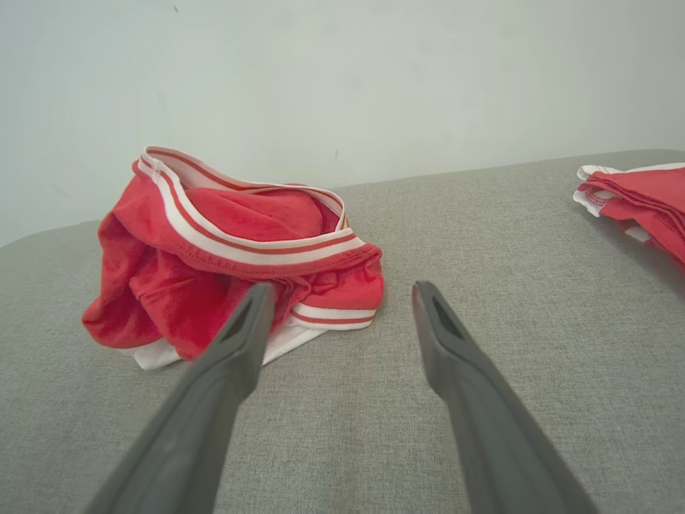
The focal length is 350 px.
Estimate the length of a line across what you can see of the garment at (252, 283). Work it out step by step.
Physical size ≈ 16.7 cm
Edges: (101, 243), (373, 316)
Size in pixels = sqrt((373 - 101)^2 + (316 - 243)^2) = 282 px
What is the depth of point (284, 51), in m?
0.508
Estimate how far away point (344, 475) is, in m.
0.177
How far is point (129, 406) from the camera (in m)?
0.229
